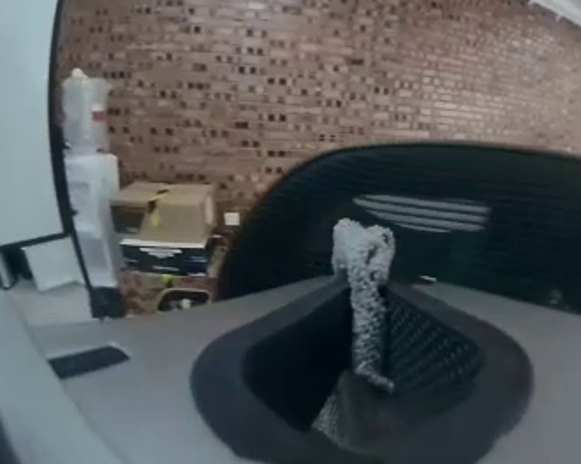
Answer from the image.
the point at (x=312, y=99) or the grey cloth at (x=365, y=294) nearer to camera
The nearer one is the grey cloth at (x=365, y=294).
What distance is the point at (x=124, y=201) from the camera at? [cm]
I'd estimate 133.0 centimeters.
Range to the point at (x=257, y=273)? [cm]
It's 17.4 centimeters away.
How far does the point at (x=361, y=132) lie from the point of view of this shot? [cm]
The depth is 158.0 centimeters.
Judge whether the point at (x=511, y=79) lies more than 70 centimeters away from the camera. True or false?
true
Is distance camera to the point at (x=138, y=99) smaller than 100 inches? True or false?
true
